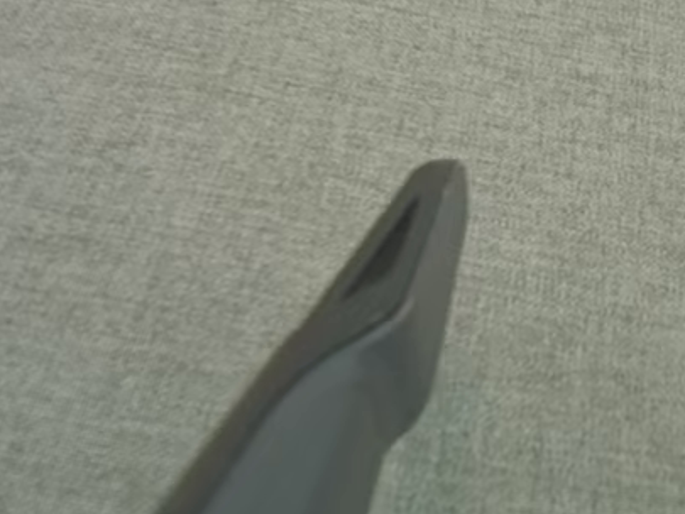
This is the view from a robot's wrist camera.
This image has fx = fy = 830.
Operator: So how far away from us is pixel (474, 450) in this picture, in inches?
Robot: It's 5.2 in away.
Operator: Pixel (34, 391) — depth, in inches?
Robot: About 5.6 in.
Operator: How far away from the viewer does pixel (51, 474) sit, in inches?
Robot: About 5.4 in from the camera.
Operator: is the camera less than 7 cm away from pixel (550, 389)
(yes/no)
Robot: no
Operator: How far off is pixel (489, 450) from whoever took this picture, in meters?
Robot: Its depth is about 0.132 m.
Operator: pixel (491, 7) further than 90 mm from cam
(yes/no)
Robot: yes
